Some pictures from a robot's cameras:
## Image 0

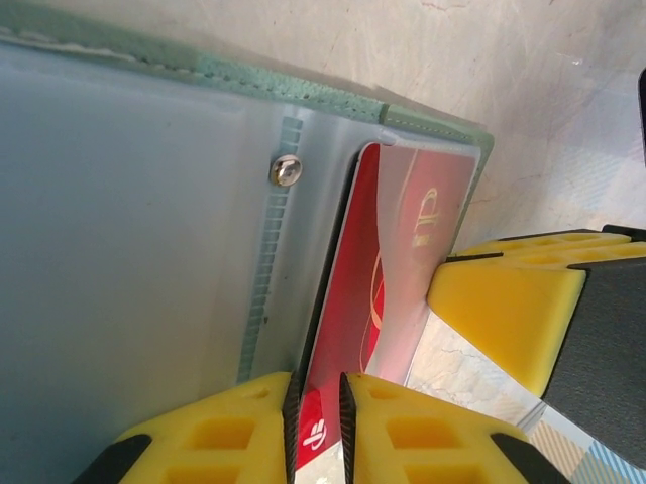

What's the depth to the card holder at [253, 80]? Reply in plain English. 6.4 cm.
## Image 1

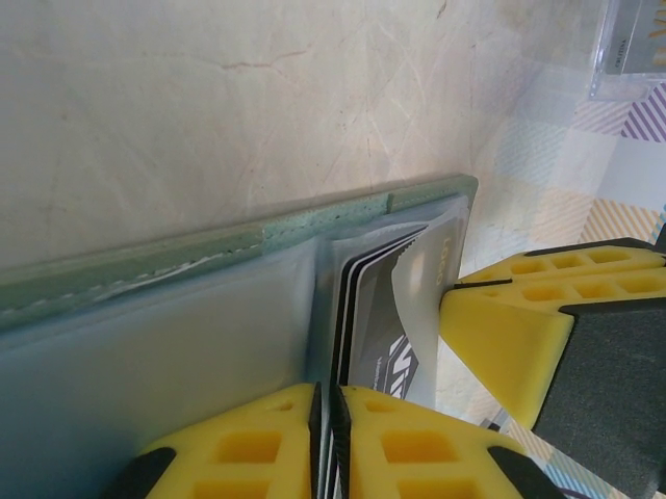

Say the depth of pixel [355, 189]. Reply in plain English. 9.3 cm from the camera.
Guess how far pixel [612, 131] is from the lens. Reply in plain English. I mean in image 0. Roughly 22.1 cm.
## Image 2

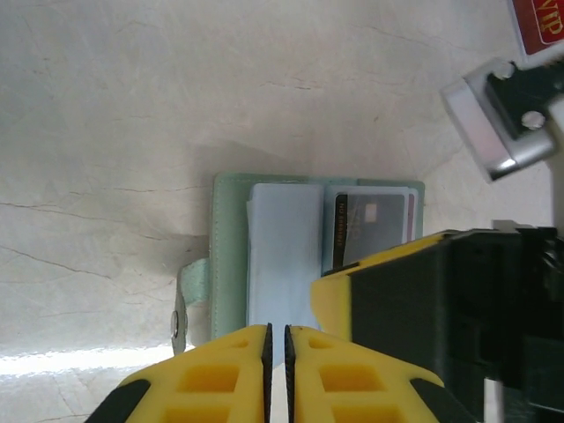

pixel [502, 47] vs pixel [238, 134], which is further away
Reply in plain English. The more distant is pixel [502, 47].
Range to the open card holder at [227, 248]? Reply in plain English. Its depth is about 18.5 cm.
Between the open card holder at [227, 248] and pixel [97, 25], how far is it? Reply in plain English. Best guess: 11.8 cm.
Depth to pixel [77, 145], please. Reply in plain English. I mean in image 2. Its depth is about 15.0 cm.
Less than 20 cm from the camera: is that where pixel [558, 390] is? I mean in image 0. yep
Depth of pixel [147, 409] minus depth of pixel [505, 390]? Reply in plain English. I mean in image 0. About -26.9 cm.
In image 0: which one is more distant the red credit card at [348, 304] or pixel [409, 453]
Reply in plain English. The red credit card at [348, 304], by depth.
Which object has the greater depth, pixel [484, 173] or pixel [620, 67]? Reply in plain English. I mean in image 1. That would be pixel [620, 67].
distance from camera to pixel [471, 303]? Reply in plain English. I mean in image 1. Pixel [471, 303] sits about 11.9 cm away.
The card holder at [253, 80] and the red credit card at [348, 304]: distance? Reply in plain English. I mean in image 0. Looks like 5.5 cm.
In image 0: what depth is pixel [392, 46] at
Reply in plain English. 8.3 cm or so.
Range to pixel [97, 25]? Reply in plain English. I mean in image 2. Pixel [97, 25] sits about 14.9 cm away.
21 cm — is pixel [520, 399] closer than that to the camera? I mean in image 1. yep
